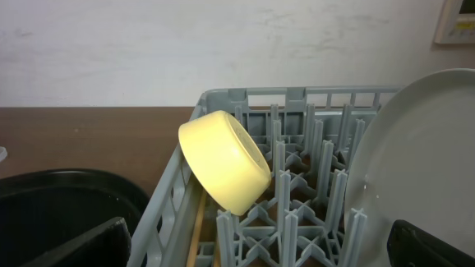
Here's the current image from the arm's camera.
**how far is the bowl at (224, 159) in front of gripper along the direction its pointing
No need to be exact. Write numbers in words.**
fourteen centimetres

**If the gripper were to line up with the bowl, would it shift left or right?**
left

